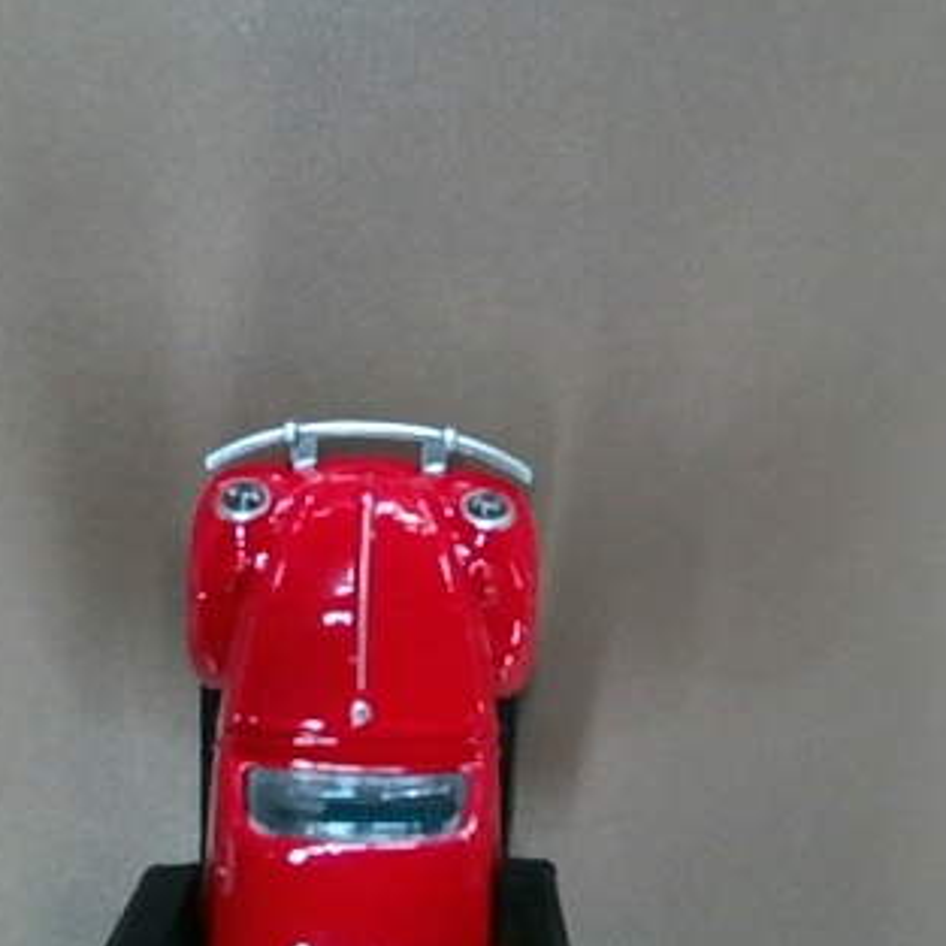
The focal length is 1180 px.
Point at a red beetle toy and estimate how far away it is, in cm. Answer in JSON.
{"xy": [364, 575], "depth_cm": 14.1}
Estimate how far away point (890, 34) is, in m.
0.156
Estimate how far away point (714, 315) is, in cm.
16.2
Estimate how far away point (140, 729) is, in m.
0.172
